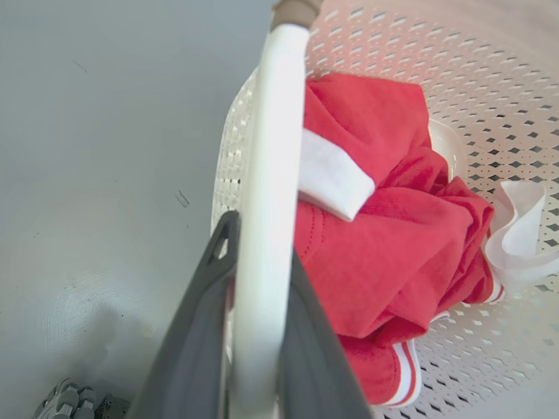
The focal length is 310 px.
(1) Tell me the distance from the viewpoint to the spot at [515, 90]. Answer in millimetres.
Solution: It's about 231 millimetres away.
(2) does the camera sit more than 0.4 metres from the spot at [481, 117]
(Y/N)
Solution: N
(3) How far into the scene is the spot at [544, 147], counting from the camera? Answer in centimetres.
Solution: It's roughly 25.2 centimetres from the lens.
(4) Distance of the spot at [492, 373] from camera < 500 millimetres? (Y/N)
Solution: Y
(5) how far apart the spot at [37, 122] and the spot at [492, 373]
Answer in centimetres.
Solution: Straight line: 36.3 centimetres.
